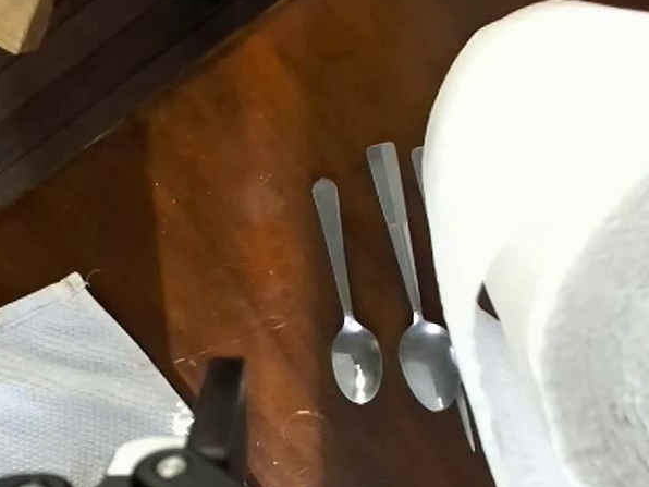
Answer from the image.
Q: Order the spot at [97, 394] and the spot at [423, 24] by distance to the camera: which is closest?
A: the spot at [423, 24]
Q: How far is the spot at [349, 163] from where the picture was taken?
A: approx. 44.0 centimeters
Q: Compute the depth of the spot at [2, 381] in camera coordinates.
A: approx. 48.2 centimeters
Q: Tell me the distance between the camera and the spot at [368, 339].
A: approx. 46.1 centimeters
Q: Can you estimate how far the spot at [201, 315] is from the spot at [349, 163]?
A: approx. 12.6 centimeters
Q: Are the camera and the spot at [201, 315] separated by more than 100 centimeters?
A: no
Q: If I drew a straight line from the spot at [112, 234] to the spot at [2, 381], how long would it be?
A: approx. 11.9 centimeters
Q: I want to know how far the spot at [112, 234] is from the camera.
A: approx. 46.0 centimeters
